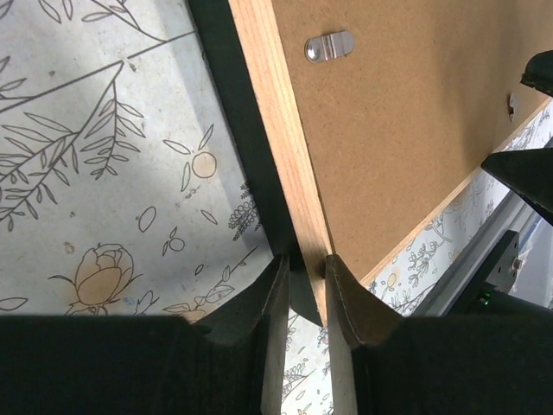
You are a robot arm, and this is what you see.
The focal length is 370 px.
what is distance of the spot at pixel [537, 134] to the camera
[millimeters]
About 357 millimeters.
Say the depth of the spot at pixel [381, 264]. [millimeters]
Maybe 173 millimeters.
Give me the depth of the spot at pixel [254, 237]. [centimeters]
Depth: 14.9 centimeters.
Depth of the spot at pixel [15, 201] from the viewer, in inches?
I'd say 3.9 inches.
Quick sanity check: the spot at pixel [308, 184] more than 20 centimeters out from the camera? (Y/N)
N
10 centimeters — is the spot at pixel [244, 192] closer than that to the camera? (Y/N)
N
